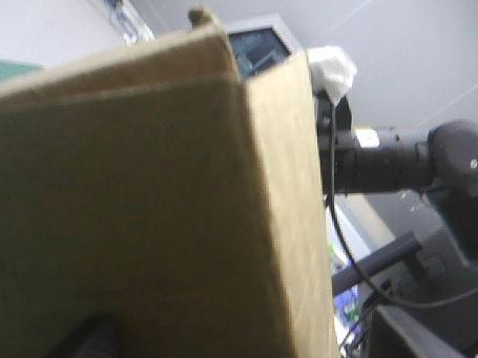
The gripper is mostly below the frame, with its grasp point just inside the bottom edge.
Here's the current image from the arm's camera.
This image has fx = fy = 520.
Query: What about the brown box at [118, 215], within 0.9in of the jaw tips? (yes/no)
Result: no
